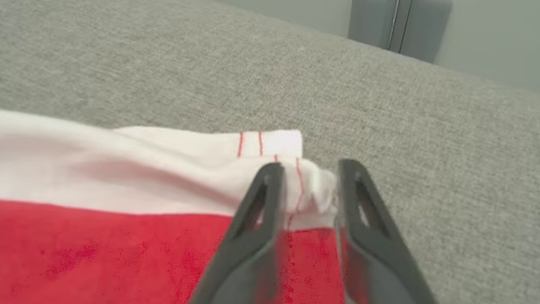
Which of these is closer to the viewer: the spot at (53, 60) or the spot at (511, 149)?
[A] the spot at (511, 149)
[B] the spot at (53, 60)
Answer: [A]
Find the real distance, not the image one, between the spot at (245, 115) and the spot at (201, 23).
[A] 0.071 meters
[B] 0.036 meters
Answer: [A]
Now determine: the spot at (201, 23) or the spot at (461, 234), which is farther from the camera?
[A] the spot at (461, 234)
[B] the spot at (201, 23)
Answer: [B]
